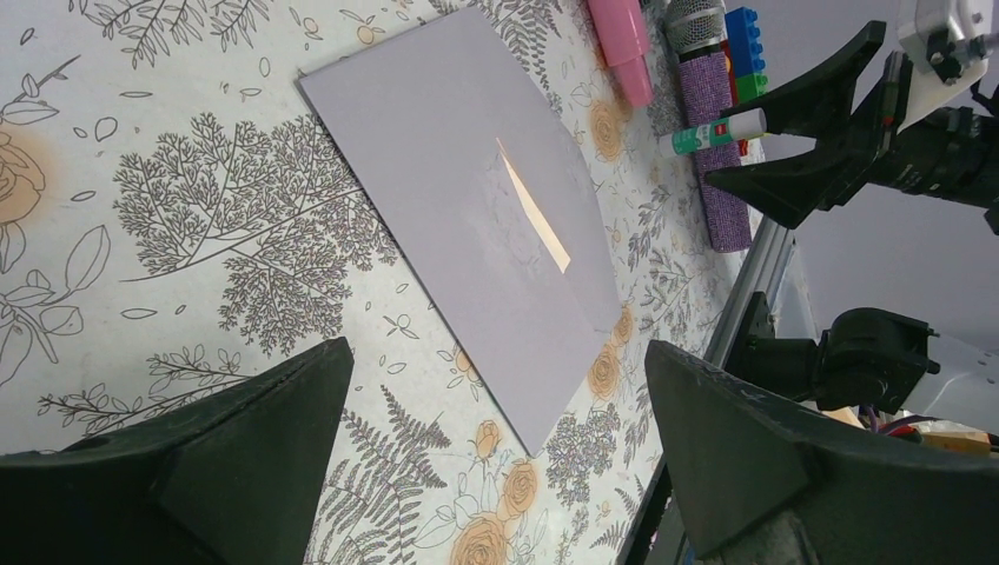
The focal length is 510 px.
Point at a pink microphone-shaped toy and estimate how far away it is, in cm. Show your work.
Location: (612, 30)
Endpoints: (605, 56), (649, 43)
Apparent size = √((649 − 605)² + (56 − 43)²) = 46 px
True size ≈ 3.2 cm
Depth = focal length × true size / apparent size = 510 × 3.2 / 46 = 35.5 cm
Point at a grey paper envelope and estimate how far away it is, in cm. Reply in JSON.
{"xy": [442, 123], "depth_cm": 25.0}
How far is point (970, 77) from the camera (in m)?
0.282
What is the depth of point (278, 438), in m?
0.102
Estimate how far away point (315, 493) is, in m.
0.123
